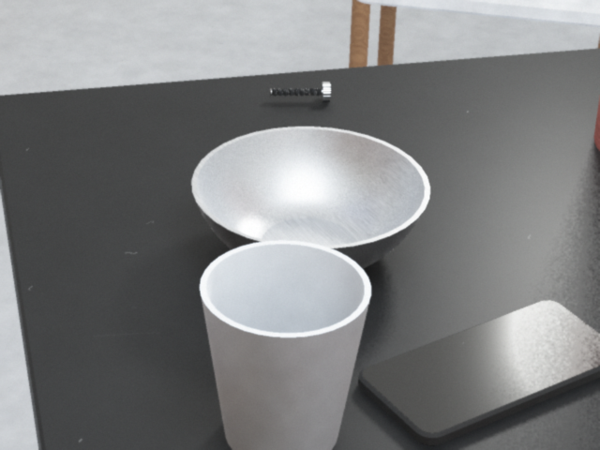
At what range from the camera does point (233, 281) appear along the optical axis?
2.827ft

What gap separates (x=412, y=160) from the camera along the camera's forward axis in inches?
40.76

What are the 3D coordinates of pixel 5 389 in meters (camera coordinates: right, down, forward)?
(-0.418, 0.233, 2.345)

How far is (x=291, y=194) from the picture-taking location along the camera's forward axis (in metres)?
1.065

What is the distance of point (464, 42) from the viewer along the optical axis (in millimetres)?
3343

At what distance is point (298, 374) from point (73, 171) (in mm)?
347

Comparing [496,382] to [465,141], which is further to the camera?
[465,141]

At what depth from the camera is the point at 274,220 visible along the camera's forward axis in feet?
3.448

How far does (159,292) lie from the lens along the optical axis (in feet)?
3.239

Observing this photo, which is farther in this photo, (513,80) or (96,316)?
(513,80)

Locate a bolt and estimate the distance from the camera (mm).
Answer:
[305,92], 1194 mm

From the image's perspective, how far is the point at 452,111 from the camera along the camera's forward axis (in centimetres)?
119.3

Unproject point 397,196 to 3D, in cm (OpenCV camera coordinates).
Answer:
(6.1, -1.8, 103.8)

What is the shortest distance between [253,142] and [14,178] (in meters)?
0.165

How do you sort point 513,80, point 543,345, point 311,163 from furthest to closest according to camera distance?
point 513,80
point 311,163
point 543,345

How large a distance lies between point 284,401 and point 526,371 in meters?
0.163

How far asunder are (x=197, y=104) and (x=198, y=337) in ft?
0.930

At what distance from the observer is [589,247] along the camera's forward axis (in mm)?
1044
